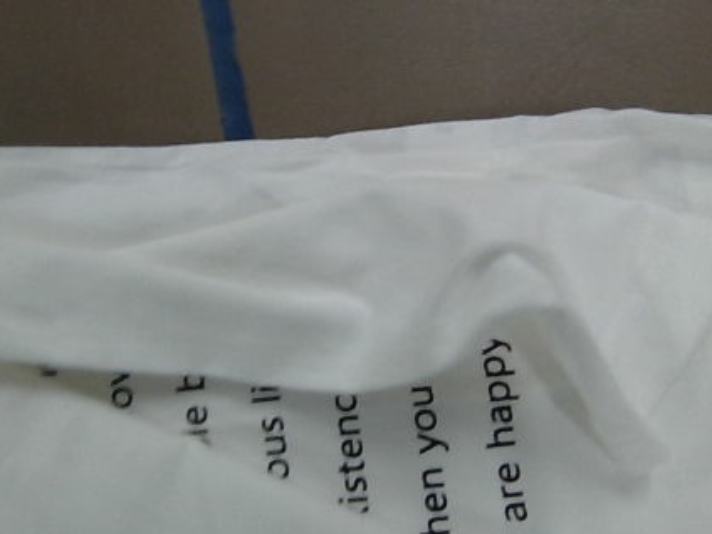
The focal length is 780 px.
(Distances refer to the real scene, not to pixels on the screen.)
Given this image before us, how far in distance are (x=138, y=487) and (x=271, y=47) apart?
148 millimetres

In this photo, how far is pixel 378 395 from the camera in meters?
0.23

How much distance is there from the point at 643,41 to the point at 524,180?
69 millimetres

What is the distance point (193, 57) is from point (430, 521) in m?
0.17

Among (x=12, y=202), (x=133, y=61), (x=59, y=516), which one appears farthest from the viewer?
(x=133, y=61)

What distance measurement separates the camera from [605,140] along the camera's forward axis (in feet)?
0.80

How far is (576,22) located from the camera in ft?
0.86

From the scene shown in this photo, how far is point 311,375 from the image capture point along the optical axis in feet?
0.74

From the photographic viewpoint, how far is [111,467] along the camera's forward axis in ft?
0.73

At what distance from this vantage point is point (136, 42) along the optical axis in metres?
0.27

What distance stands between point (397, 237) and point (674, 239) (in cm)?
8.5

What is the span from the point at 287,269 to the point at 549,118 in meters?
0.10

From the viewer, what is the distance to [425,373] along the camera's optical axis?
0.717 ft

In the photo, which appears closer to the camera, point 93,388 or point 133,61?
point 93,388

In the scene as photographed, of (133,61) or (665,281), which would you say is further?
(133,61)

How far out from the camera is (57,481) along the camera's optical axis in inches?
8.67

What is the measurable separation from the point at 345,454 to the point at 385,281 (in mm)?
52

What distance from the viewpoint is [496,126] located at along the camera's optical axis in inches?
9.74

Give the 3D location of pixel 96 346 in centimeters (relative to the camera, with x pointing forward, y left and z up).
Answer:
(22.7, 7.6, -2.3)

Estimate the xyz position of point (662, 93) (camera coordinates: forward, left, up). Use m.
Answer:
(0.256, -0.100, 0.057)

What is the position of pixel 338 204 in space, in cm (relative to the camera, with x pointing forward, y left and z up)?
(22.8, 0.5, 1.9)

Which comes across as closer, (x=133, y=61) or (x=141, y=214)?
(x=141, y=214)

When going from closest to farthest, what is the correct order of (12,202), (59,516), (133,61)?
(59,516), (12,202), (133,61)
